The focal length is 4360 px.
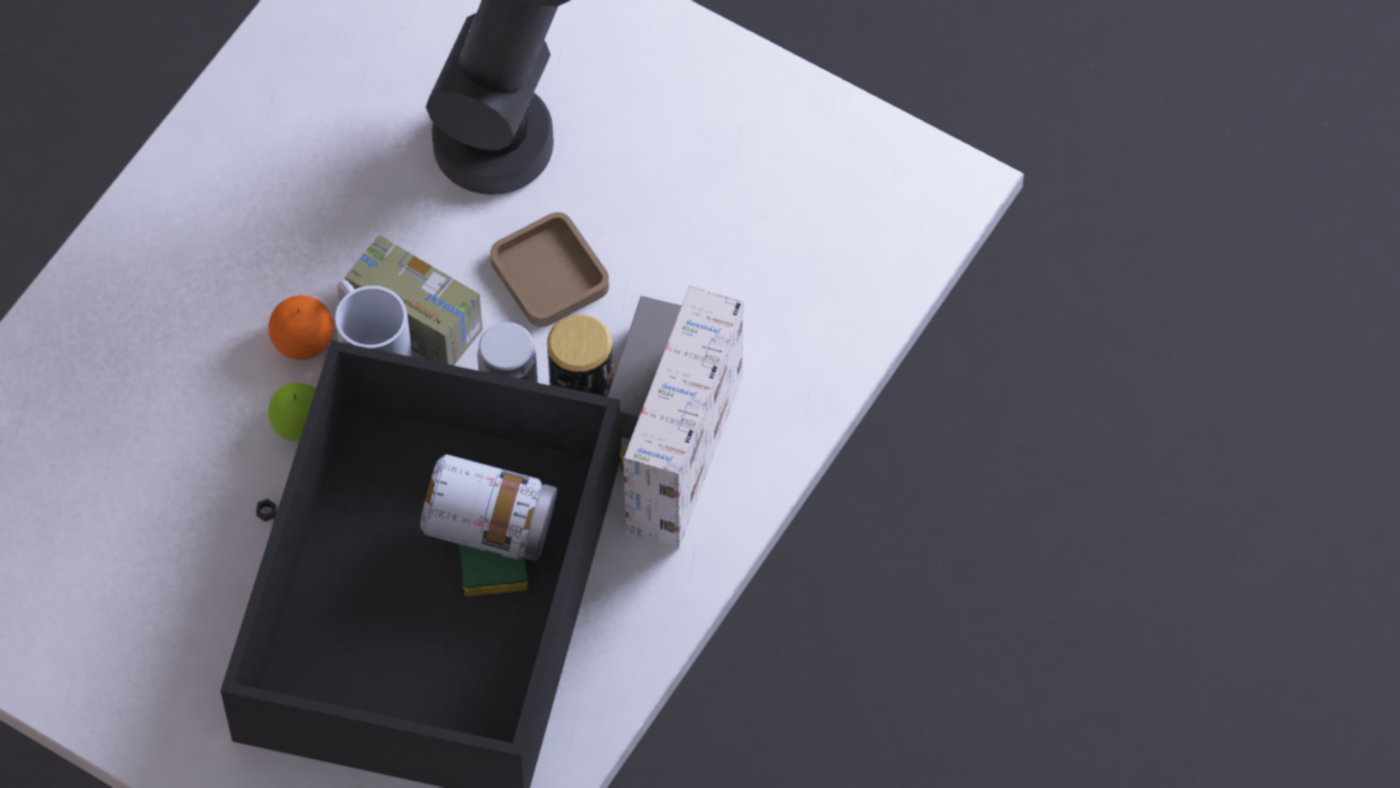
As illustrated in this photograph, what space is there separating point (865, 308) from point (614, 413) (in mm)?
342

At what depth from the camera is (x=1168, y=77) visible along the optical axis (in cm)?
577.2

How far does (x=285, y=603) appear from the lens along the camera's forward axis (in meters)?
4.39

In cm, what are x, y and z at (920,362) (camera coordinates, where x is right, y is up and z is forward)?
(28.2, 4.0, 556.5)

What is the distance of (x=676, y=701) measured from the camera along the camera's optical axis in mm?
5336

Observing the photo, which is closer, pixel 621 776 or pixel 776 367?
pixel 776 367

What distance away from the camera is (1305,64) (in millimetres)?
5782

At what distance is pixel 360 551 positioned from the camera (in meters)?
4.42

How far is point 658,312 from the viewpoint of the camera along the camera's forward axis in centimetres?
449.0

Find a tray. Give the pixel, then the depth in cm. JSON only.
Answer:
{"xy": [549, 269], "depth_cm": 457.6}

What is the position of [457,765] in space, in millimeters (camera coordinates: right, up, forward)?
(-236, -361, 4237)

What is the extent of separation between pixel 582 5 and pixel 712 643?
0.98 metres

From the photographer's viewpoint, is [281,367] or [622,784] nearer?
[281,367]

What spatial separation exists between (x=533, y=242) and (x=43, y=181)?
1305mm

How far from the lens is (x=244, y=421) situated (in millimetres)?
4492

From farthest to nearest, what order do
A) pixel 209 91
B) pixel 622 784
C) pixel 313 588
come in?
pixel 622 784 > pixel 209 91 > pixel 313 588

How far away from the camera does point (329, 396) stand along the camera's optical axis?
439.5 cm

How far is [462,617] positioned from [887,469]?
47.79 inches

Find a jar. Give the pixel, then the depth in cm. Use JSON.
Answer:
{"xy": [487, 508], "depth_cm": 432.1}
